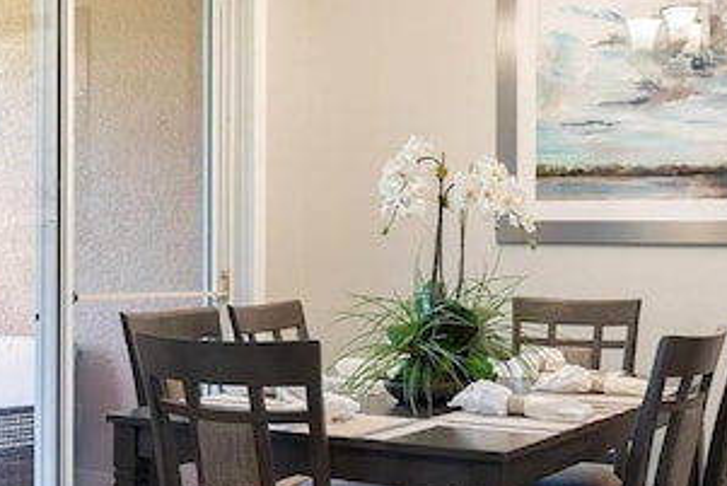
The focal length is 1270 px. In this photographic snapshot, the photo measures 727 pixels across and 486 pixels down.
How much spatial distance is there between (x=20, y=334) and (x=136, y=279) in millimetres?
567

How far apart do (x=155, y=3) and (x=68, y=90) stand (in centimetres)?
63

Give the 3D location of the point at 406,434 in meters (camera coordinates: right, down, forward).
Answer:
(0.09, 0.38, 2.58)

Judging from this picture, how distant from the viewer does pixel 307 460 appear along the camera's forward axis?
8.04 ft

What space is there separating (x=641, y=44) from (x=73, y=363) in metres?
2.16

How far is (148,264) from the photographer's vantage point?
14.1 feet

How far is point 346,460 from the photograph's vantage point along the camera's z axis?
2.52 meters

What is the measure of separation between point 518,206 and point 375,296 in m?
1.89

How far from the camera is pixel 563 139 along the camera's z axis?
4.53m

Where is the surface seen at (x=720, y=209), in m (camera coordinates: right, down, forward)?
(1.16, -0.11, 4.28)

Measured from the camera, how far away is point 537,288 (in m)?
4.63

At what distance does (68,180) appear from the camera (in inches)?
152

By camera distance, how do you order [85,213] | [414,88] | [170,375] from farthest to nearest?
[414,88] > [85,213] > [170,375]

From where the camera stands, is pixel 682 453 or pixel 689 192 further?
pixel 689 192

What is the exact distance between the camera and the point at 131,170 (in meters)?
4.20

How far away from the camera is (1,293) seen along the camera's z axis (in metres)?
3.67

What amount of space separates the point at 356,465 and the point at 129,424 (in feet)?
1.72

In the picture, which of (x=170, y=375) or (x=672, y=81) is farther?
(x=672, y=81)

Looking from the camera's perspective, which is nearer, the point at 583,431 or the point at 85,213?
the point at 583,431

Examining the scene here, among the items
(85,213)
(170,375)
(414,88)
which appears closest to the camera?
(170,375)

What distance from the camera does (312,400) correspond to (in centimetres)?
229

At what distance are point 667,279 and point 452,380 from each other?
158 centimetres

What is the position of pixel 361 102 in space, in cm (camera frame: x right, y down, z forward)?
(-1, -54, 494)
